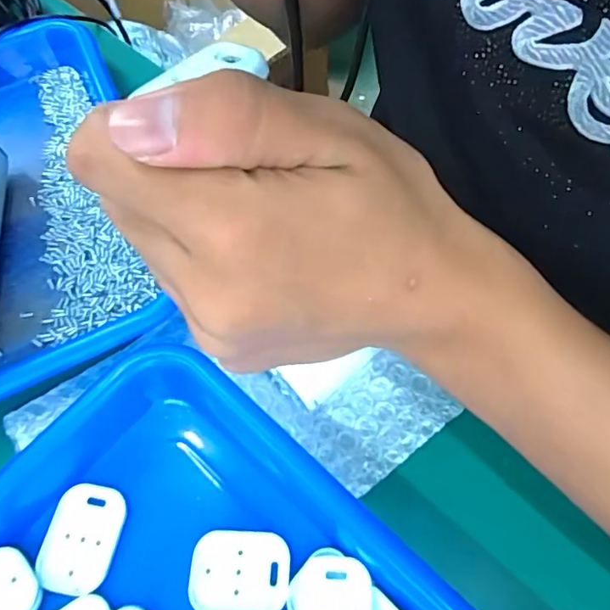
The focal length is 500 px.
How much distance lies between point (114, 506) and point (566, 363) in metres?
0.190

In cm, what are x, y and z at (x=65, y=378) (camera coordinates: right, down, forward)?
(-11.7, 3.6, 25.1)

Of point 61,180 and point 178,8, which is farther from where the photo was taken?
point 178,8

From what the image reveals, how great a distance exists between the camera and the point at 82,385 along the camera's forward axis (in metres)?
0.250

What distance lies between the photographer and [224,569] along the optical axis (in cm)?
21.1

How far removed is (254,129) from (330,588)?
0.582 feet

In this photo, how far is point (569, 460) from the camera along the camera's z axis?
157 mm

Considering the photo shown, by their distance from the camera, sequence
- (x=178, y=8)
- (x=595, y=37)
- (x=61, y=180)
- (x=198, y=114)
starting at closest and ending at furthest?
(x=198, y=114)
(x=595, y=37)
(x=61, y=180)
(x=178, y=8)

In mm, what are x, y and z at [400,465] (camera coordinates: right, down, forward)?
(44, 72, 227)

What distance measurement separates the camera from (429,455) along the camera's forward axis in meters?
0.229

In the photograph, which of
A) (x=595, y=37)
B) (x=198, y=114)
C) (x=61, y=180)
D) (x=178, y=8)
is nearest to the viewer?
(x=198, y=114)

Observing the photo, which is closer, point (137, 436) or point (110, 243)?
point (137, 436)

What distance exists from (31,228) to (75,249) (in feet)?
0.105

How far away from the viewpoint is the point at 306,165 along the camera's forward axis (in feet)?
0.406

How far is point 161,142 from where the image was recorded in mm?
112

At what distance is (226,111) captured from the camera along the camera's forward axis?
0.108 metres

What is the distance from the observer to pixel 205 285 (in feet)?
0.411

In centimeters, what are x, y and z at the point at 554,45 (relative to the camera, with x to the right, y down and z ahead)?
(8.2, -8.6, 15.6)

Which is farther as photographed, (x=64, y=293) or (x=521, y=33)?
(x=64, y=293)

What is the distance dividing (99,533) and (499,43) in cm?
25.3

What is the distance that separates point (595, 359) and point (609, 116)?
0.074 meters

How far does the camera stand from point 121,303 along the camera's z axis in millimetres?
258
